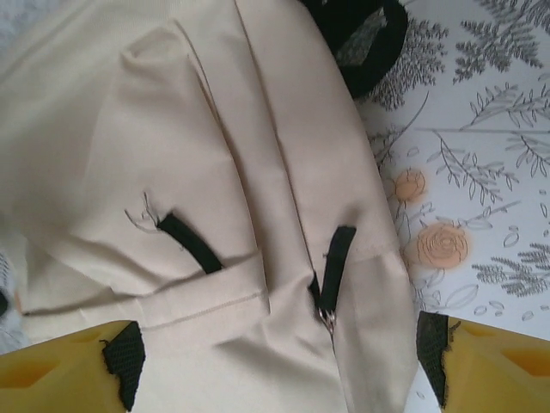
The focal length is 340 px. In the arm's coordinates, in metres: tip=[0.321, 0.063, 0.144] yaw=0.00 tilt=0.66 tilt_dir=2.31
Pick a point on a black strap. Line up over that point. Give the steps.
Black strap: pixel (170, 225)
Where the gripper would land: (362, 277)
Offset right in the image ≈ -0.102 m
Offset up in the image ≈ 0.028 m
Image right, in the arm's axes = (cos(yaw), sin(yaw)) = (cos(0.00), sin(0.00)) = (1.000, 0.000)
Image up, in the arm's axes = (-sin(yaw), cos(yaw)) = (0.000, 1.000)
Move = offset right × image right + offset up × image up = -0.102 × (1.000, 0.000) + 0.028 × (0.000, 1.000) = (-0.102, 0.028) m
Target = tip + move = (0.321, 0.063) + (-0.102, 0.028) = (0.219, 0.091) m
Distance to move = √((-0.102)² + 0.028²) = 0.106 m
Lined up before moving (within 0.02 m)? 0.106 ≥ 0.02, so no
